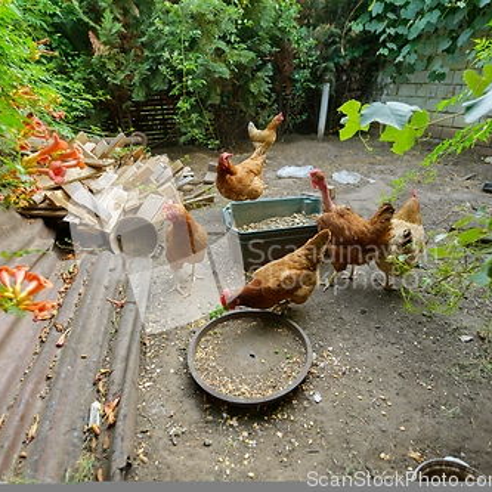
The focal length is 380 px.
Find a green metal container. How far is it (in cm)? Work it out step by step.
Pixel: (268, 238)
Endpoints: (229, 243), (321, 209)
Apparent size = sqrt((321 - 229)**2 + (243 - 209)**2) = 98 px
True size ~ 48.1 cm
Depth = focal length * true size / apparent size = 380 * 48.1 / 98 = 186.5 cm
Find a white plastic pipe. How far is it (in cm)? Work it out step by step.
Pixel: (324, 110)
Endpoints: (319, 141), (327, 83)
Apparent size = sqrt((327 - 319)**2 + (141 - 83)**2) = 59 px
True size ~ 64.9 cm
Depth = focal length * true size / apparent size = 380 * 64.9 / 59 = 418.0 cm
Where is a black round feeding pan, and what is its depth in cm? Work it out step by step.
Pixel: (250, 356)
Endpoints: (188, 359), (311, 353)
Apparent size = sqrt((311 - 188)**2 + (359 - 353)**2) = 123 px
True size ~ 46.6 cm
Depth = focal length * true size / apparent size = 380 * 46.6 / 123 = 144.0 cm
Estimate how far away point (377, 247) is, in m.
1.695
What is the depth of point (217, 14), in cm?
323.8
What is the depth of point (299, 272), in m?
1.570
